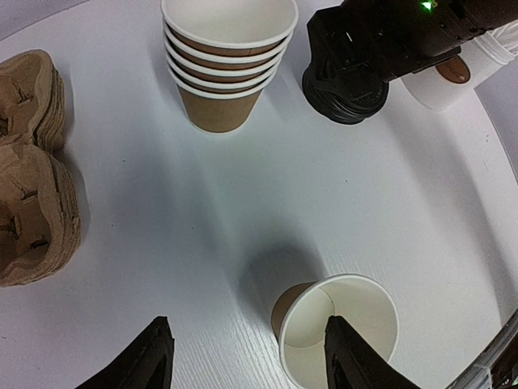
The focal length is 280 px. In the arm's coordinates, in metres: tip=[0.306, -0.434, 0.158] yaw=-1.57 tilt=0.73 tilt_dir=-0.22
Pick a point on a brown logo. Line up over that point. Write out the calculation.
Brown logo: at (454, 69)
Where the gripper would land: (219, 292)
Error right in the image: about 0.263 m
Error up in the image: about 0.237 m
Image right, in the arm's axes = (cos(yaw), sin(yaw)) = (cos(-1.57), sin(-1.57)) = (0.001, -1.000)
Image up, in the arm's axes = (-sin(yaw), cos(yaw)) = (1.000, 0.001)
Move = error right * image right + error up * image up = 0.263 * (0.001, -1.000) + 0.237 * (1.000, 0.001) = (0.237, -0.263) m
New position = tip + move = (0.306, -0.434) + (0.237, -0.263) = (0.543, -0.697) m
Distance to move = sqrt(0.237^2 + (-0.263)^2) = 0.354 m
Already lined up (within 0.02 m)? 0.354 >= 0.02, so no
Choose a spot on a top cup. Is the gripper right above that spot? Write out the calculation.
Top cup: at (257, 32)
Where the gripper would land: (219, 292)
Error right in the image: about 0.007 m
Error up in the image: about 0.161 m
Image right, in the arm's axes = (cos(yaw), sin(yaw)) = (cos(-1.57), sin(-1.57)) = (0.001, -1.000)
Image up, in the arm's axes = (-sin(yaw), cos(yaw)) = (1.000, 0.001)
Move = error right * image right + error up * image up = 0.007 * (0.001, -1.000) + 0.161 * (1.000, 0.001) = (0.161, -0.007) m
New position = tip + move = (0.306, -0.434) + (0.161, -0.007) = (0.467, -0.441) m
Distance to move = sqrt(0.161^2 + (-0.007)^2) = 0.161 m
Lined up (within 0.02 m)? 0.161 >= 0.02, so no
